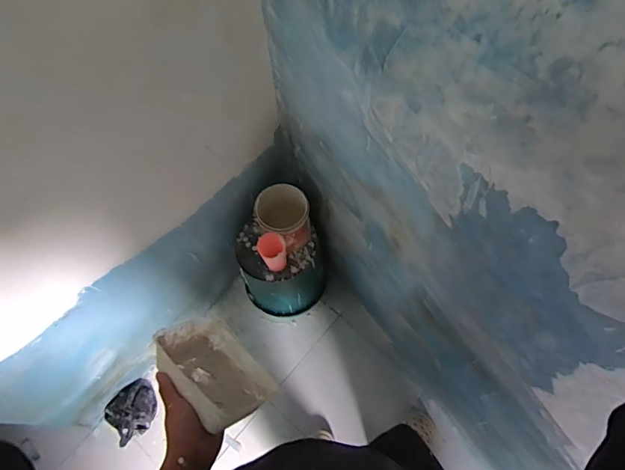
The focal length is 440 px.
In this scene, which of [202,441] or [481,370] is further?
[481,370]

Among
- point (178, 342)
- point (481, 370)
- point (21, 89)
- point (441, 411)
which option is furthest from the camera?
point (441, 411)

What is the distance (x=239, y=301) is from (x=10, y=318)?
873mm

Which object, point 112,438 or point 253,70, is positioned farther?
point 112,438

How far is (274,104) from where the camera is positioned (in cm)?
122.5

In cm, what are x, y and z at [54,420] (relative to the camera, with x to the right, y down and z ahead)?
(-79.4, 57.1, 134.3)

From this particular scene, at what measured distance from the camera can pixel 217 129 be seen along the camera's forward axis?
1139 millimetres

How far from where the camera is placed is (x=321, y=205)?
1.46 meters

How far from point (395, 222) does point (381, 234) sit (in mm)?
122

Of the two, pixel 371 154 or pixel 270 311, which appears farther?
pixel 270 311

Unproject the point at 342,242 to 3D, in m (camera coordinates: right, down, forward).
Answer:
(0.099, 0.023, 1.434)

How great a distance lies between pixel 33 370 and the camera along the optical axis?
3.557 ft

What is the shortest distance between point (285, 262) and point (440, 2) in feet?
3.07

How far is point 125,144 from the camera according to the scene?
3.364 feet

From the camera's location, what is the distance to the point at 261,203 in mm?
1280

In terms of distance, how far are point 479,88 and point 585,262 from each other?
0.26 m

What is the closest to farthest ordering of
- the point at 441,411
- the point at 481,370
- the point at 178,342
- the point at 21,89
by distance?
the point at 178,342, the point at 21,89, the point at 481,370, the point at 441,411

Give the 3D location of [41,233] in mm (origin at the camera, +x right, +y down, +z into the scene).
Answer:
(-590, -2, 951)

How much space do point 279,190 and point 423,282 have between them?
48.6 centimetres

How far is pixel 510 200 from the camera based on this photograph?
1.992 feet

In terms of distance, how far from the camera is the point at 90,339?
3.880ft

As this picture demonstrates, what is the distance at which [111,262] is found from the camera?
110.6 cm

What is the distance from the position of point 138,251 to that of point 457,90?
0.89 metres
